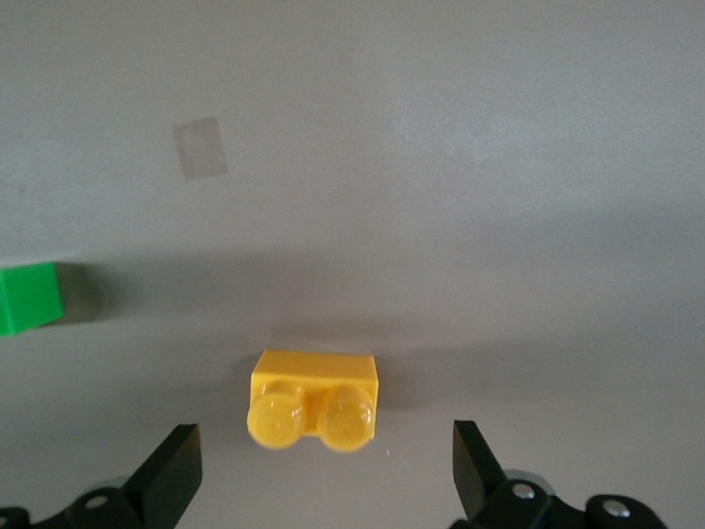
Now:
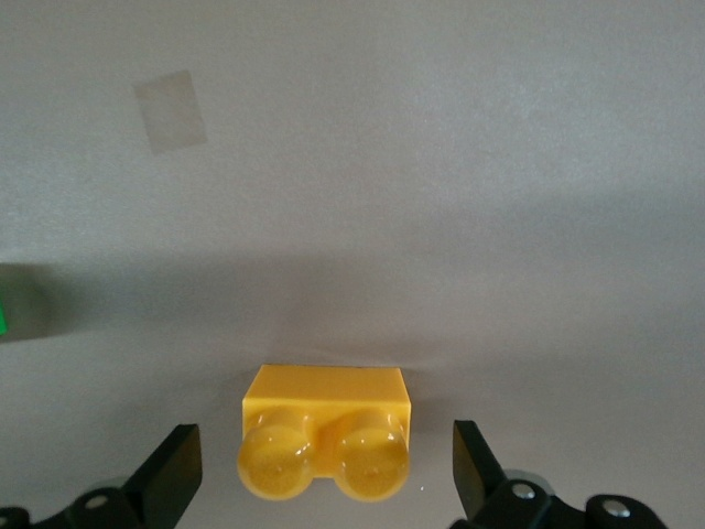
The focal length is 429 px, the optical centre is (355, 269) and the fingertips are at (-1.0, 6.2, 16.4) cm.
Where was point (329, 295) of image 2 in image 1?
[321, 296]
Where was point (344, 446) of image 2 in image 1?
[326, 410]
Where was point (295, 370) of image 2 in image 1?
[291, 355]
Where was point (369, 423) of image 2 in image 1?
[346, 394]
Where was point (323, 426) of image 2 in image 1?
[311, 395]
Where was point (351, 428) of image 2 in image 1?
[333, 397]
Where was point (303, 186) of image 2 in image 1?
[303, 210]
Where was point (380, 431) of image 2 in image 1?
[354, 400]
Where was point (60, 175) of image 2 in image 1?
[110, 195]
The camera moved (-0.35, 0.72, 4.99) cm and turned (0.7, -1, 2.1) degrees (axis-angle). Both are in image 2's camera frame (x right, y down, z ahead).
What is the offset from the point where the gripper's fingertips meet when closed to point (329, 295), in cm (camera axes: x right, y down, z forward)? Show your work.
In image 1: (321, 296)
Lens distortion: small
Without the rotation = (321, 296) rotated by (-0.7, 1, -2.1) degrees = (330, 302)
Parallax in y = 302 − 295 = 7 px, too small to triangulate
Depth by eye ≈ 18.6 cm
Right of the camera = (x − centre x) × depth ÷ focal length = (329 − 355) × 18.6 ÷ 429 = -1.1 cm
Down from the camera = (y − centre y) × depth ÷ focal length = (295 − 269) × 18.6 ÷ 429 = 1.1 cm
Offset = (right, down, depth) − fingertips = (-1.1, 1.1, 18.6) − (-1.0, 6.2, 16.4) = (-0.1, -5.1, 2.2) cm
Would the fingertips close on that exact spot? no
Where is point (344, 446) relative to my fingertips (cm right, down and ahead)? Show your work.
In image 1: (326, 410)
Lens distortion: small
Without the rotation = (326, 410) rotated by (-0.7, 1, -2.1) degrees = (339, 417)
Parallax in y = 417 − 446 = -29 px
Pixels from centre = 417 − 269 = 148 px
Depth = (focal length × move down − pixels from centre × move ahead) ÷ parallax = (429 × 0.72 − 148 × 4.99) ÷ (-29) = (308.88 − 738.52) ÷ (-29) = -429.64 ÷ (-29) = 14.8 cm
Right of the camera = (x − centre x) × depth ÷ focal length = (344 − 355) × 14.8 ÷ 429 = -0.4 cm
Down from the camera = (y − centre y) × depth ÷ focal length = (446 − 269) × 14.8 ÷ 429 = 6.1 cm
Offset = (right, down, depth) − fingertips = (-0.4, 6.1, 14.8) − (-1.0, 6.2, 16.4) = (0.6, -0.1, -1.6) cm
Would the fingertips close on that exact spot? yes
